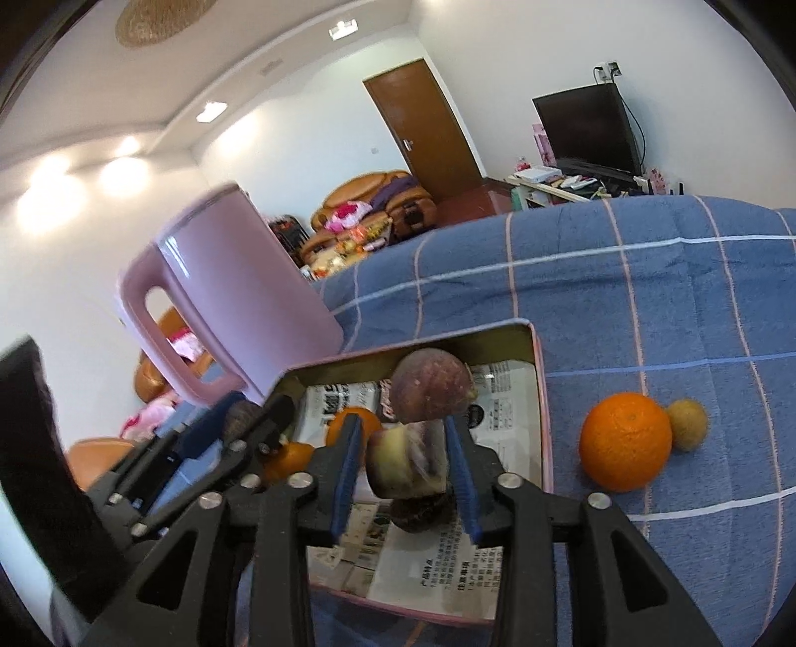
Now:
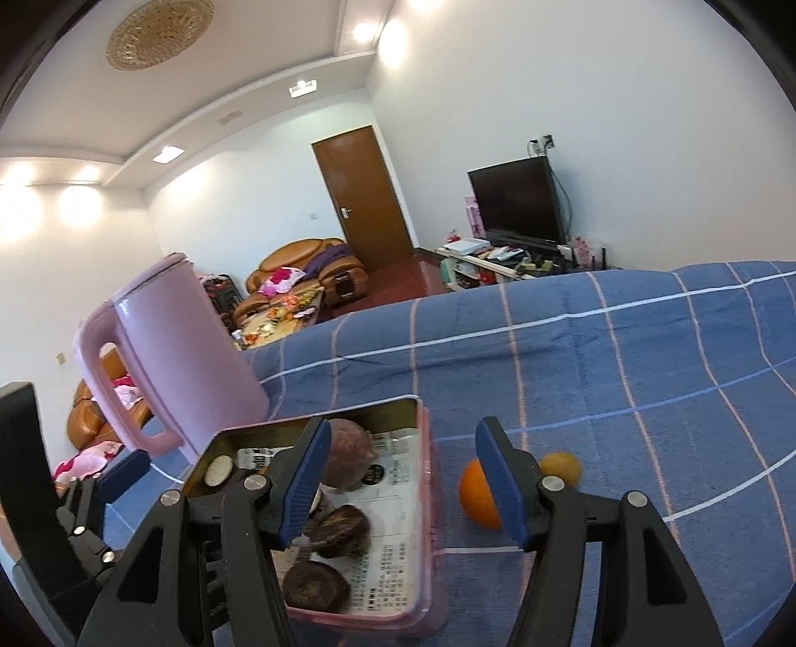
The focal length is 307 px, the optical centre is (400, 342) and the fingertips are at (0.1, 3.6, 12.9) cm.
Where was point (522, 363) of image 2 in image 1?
[636, 290]
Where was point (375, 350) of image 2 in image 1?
[465, 269]
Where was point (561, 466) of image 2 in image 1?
[691, 417]
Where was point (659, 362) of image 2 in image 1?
[769, 309]
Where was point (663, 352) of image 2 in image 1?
[772, 298]
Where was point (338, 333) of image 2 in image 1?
[421, 251]
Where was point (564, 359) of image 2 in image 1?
[679, 289]
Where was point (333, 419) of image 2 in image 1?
[425, 349]
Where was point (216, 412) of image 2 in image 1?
[281, 349]
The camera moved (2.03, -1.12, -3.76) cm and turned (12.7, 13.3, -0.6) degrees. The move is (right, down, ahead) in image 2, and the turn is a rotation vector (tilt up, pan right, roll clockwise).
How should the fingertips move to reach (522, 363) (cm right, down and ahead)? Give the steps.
In image 1: (636, 290)
Lens distortion: too large to triangulate
Depth by eye ≈ 23.6 cm
Right of the camera ≈ 9.9 cm
Down from the camera ≈ 1.7 cm
Offset = (right, down, depth) - fingertips = (9.9, 1.7, 23.6) - (0.1, 3.6, 12.9) = (9.8, -1.9, 10.7) cm
Between the fingers? no
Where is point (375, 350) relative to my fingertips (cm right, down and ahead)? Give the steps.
In image 1: (465, 269)
Lens distortion: too large to triangulate
Depth by eye ≈ 29.9 cm
Right of the camera = (x - centre x) · depth / focal length = (375 - 400) · 29.9 / 307 = -2.4 cm
Down from the camera = (y - centre y) · depth / focal length = (350 - 342) · 29.9 / 307 = 0.8 cm
Offset = (right, down, depth) - fingertips = (-2.4, 0.8, 29.9) - (0.1, 3.6, 12.9) = (-2.5, -2.8, 17.0) cm
Between the fingers? no
